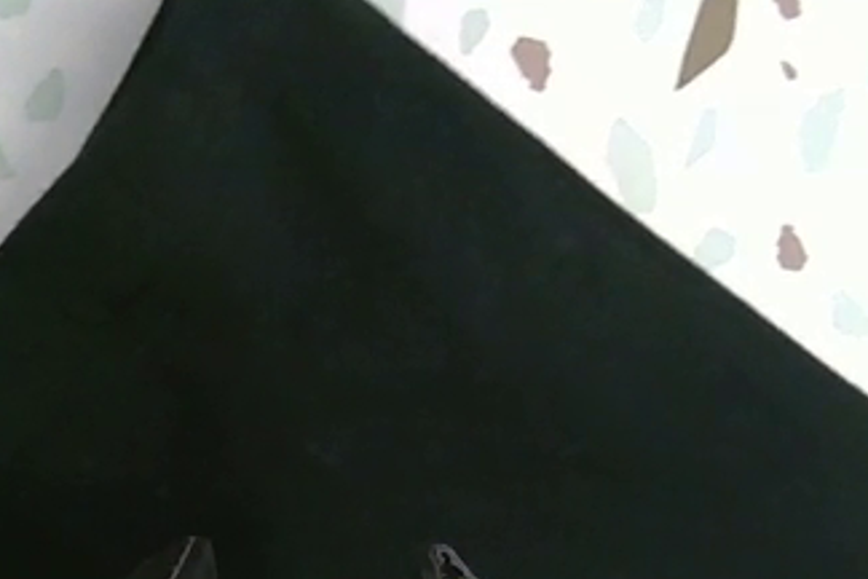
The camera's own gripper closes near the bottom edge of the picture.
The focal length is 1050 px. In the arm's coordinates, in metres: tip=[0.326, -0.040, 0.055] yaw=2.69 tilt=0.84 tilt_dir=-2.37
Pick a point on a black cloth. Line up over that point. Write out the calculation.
Black cloth: pixel (317, 323)
Going straight down, the gripper lands at: (233, 513)
Offset right in the picture ≈ 0.016 m
Offset up in the picture ≈ 0.034 m
Picture right, in the arm's axes = (cos(yaw), sin(yaw)) = (cos(2.69), sin(2.69)) = (-0.900, 0.436)
Picture up, in the arm's axes = (-sin(yaw), cos(yaw)) = (-0.436, -0.900)
Move = offset right × picture right + offset up × picture up = 0.016 × (-0.900, 0.436) + 0.034 × (-0.436, -0.900) = (-0.029, -0.024) m
New position = tip + move = (0.326, -0.040) + (-0.029, -0.024) = (0.297, -0.064) m
Distance to move = √((-0.029)² + (-0.024)²) = 0.038 m
Already lined up (within 0.02 m)? 0.038 ≥ 0.02, so no
